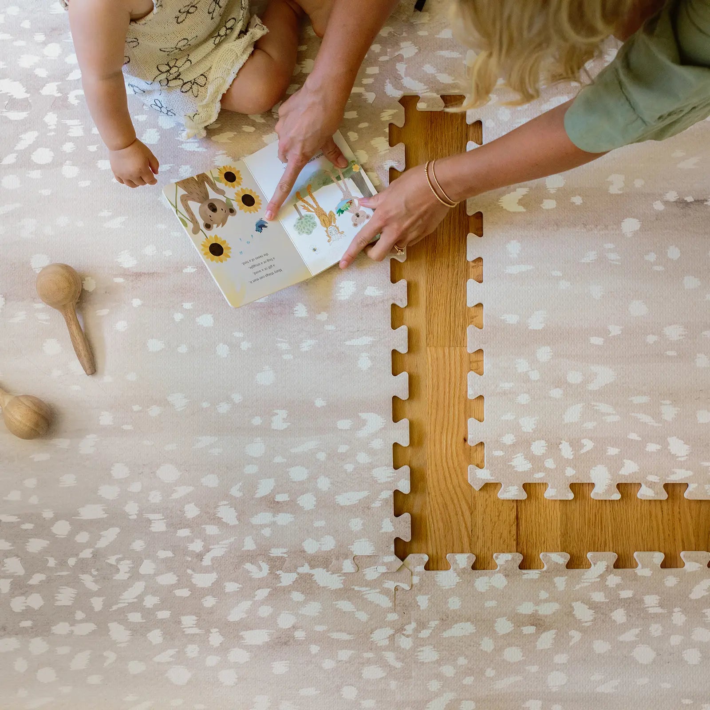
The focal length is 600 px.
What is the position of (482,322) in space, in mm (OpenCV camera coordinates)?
(200, -51, 948)

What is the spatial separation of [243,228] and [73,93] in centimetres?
35

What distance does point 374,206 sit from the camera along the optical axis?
36.2 inches

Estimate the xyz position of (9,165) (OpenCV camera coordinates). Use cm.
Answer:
(-54, -30, 95)

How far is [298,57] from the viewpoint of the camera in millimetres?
970

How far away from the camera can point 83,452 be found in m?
0.93

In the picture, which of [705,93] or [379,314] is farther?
[379,314]

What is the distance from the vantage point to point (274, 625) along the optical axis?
925mm

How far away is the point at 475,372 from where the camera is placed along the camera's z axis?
945 mm

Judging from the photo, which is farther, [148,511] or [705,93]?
[148,511]

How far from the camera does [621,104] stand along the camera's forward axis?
1.87ft

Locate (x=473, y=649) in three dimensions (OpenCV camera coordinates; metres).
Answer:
(0.18, 0.45, 0.93)

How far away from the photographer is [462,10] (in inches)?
20.8

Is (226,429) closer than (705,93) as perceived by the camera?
No

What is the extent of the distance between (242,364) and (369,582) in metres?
0.39

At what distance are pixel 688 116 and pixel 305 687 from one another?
909mm

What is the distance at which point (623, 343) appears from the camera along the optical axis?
0.94m

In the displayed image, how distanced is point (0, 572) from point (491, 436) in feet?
2.59

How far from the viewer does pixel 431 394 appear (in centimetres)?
95

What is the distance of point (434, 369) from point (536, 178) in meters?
0.32

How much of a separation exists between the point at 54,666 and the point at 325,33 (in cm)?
105
